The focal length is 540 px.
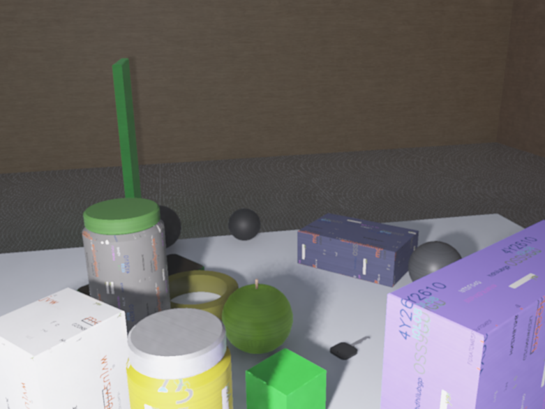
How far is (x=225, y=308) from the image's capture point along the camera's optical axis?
54.1cm

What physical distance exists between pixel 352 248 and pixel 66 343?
0.420m

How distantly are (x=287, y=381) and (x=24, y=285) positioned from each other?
435 millimetres

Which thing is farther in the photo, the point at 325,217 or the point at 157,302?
the point at 325,217

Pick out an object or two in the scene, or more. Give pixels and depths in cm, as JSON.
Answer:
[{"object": "key", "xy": [347, 349], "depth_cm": 55.2}, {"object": "jar", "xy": [127, 257], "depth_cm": 50.3}, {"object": "ball", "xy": [244, 224], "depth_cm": 81.6}, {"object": "box", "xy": [357, 248], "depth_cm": 70.0}]

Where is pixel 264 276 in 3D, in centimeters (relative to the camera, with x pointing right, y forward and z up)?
(-1.1, 72.2, -9.7)

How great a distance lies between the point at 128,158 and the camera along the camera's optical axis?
2.462 m

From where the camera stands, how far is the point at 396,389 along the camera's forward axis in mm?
347

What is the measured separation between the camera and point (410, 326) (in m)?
0.326

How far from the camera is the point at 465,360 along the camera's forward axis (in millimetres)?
300

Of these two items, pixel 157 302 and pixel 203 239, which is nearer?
pixel 157 302

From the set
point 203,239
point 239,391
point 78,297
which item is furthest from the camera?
point 203,239

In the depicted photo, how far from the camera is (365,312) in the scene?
2.064 feet

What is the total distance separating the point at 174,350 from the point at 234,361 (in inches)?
9.60

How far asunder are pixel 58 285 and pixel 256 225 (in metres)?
0.292

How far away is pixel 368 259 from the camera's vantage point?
2.283 feet

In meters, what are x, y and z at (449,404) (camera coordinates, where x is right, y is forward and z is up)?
(0.104, 0.315, -0.117)

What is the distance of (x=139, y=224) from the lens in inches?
19.83
